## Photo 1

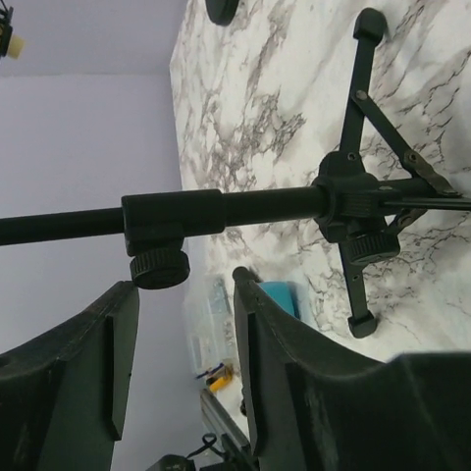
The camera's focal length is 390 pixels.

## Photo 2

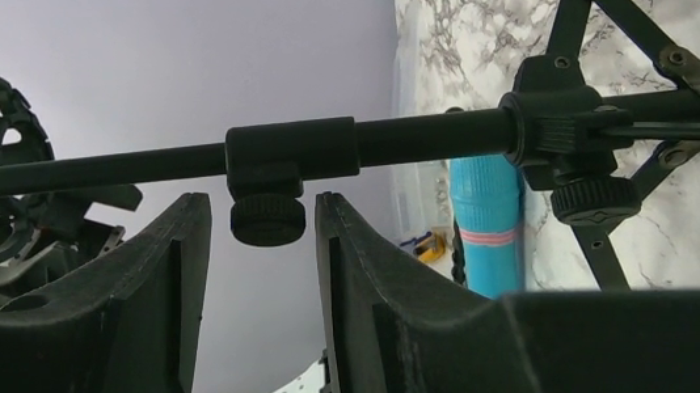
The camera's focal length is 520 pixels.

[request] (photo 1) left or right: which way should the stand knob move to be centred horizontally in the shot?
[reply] Right.
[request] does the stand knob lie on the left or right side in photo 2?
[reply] Right.
